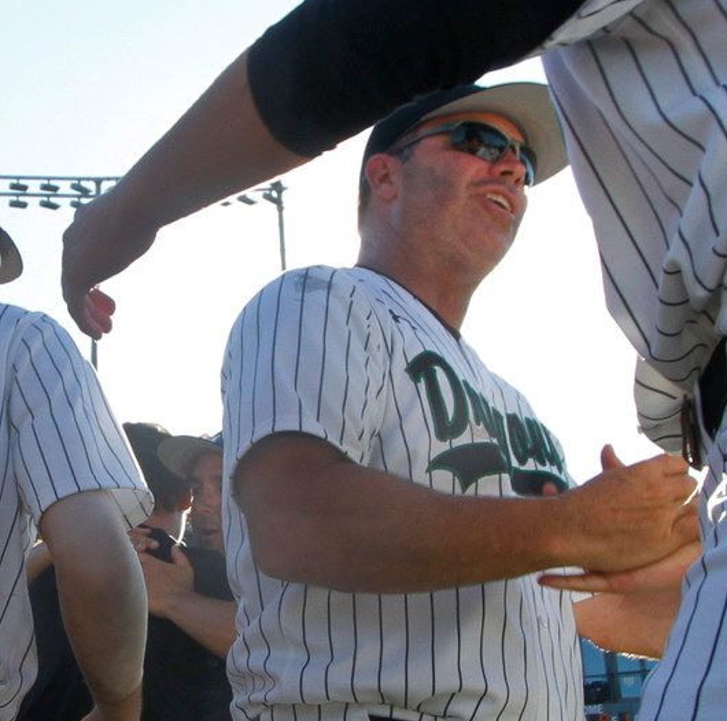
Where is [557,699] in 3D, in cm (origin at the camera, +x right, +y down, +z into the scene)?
(35, 60, 291)

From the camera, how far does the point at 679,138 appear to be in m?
1.73

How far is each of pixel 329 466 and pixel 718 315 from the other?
1.14m

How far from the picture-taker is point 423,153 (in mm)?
3550

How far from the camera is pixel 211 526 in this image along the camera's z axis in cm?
575

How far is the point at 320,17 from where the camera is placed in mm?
1609

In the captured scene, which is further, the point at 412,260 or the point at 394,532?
the point at 412,260

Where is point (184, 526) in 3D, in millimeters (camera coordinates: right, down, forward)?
(-647, 601, 5970)

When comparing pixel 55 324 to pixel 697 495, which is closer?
pixel 697 495

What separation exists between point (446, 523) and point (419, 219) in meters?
1.07

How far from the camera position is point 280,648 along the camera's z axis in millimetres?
2842

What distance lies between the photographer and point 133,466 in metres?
3.60

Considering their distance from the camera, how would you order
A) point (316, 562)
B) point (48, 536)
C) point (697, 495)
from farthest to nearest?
1. point (48, 536)
2. point (316, 562)
3. point (697, 495)

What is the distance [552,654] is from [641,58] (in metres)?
1.45

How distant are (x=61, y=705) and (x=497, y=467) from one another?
6.73 feet

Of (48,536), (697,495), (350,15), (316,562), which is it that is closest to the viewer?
(350,15)

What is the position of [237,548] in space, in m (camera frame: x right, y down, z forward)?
(-0.23, 0.35, 3.08)

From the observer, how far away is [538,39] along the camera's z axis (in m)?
1.63

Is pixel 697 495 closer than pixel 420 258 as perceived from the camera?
Yes

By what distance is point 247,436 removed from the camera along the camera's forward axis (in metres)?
2.87

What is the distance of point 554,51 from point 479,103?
160 cm

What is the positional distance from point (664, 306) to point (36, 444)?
200 centimetres

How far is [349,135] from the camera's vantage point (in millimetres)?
1641
